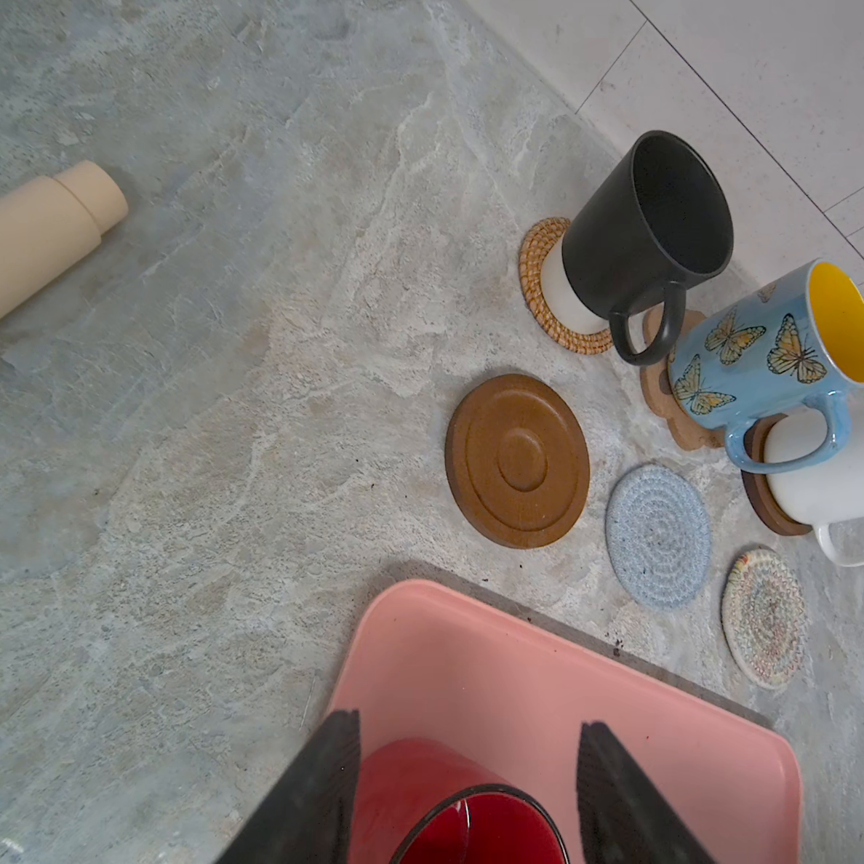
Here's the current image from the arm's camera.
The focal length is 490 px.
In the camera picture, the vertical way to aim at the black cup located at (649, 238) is up.
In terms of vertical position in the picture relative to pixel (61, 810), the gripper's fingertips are further up.
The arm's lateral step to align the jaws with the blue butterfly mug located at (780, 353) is 214 mm to the right.
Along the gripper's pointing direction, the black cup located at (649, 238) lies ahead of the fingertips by 235 mm.
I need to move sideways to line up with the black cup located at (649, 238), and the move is 106 mm to the right.
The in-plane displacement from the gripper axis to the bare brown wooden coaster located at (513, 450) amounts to 34 mm to the right and 58 mm down.
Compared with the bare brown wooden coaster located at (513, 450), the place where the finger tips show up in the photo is lower.
